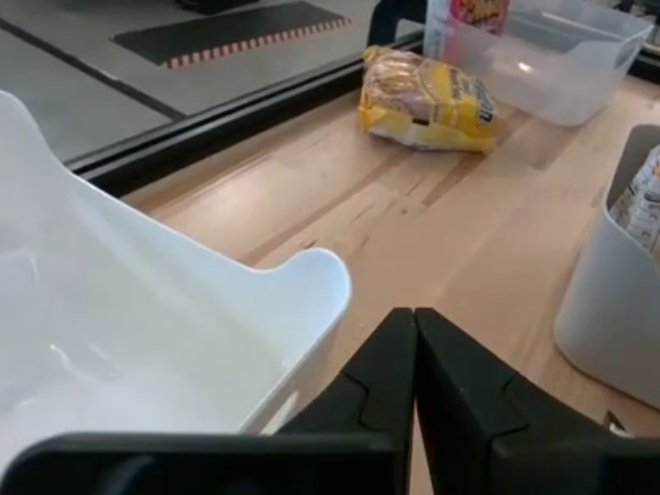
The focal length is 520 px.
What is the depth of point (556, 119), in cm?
48.1
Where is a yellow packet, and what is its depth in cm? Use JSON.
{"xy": [425, 107], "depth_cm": 38.5}
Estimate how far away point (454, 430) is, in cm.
7.4
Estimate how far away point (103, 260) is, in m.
0.227
